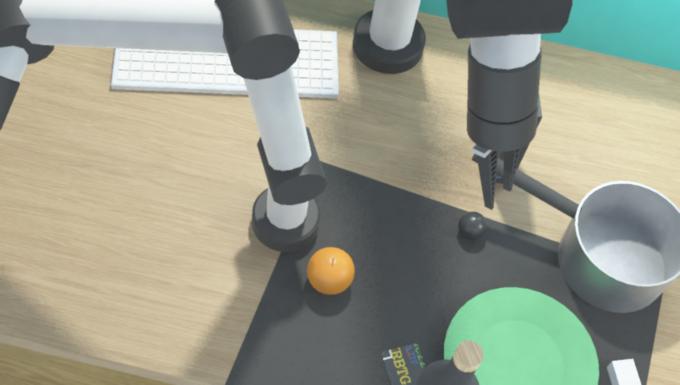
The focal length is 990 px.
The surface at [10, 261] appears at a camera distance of 1.40 m.
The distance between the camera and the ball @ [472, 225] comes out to 1.46 m.
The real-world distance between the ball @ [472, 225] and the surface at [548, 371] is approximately 0.23 m.
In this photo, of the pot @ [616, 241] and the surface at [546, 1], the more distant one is the pot @ [616, 241].
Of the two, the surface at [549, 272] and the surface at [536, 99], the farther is the surface at [549, 272].
